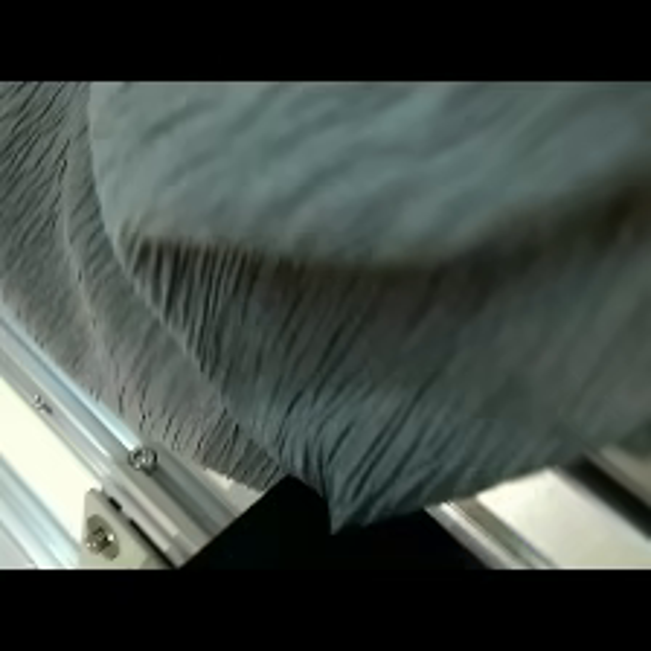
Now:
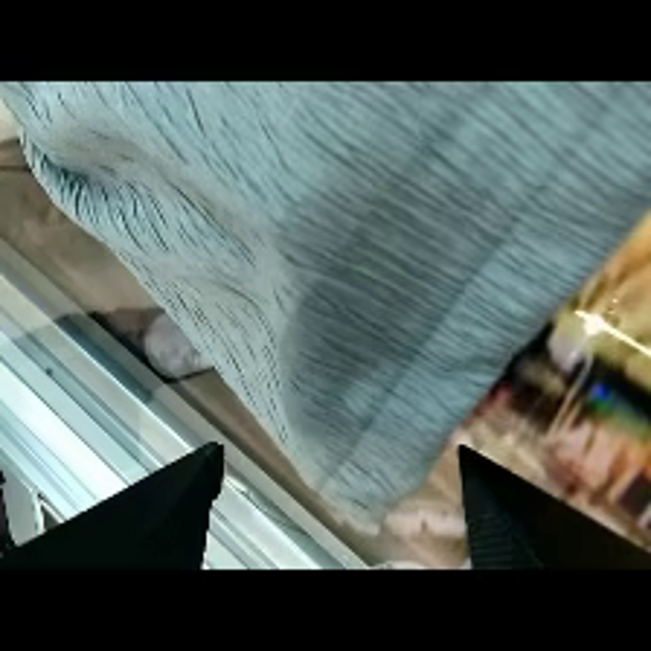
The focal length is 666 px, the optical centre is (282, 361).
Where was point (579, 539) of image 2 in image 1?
on the gripper
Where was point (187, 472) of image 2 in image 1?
on the gripper
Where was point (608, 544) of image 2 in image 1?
on the gripper
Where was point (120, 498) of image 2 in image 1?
on the gripper
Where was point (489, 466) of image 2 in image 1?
on the gripper
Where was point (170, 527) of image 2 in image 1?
on the gripper
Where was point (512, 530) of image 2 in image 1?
on the gripper
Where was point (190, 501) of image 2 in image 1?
on the gripper
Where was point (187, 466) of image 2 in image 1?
on the gripper
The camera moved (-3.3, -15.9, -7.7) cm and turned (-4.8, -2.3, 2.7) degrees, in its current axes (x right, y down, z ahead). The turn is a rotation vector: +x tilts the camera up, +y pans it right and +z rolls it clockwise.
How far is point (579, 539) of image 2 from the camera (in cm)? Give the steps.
Same point in image 1: it moves with the camera, so can't triangulate
Estimated depth ≈ 11.3 cm
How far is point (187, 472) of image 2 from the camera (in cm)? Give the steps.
Same point in image 1: it moves with the camera, so can't triangulate
Estimated depth ≈ 14.5 cm
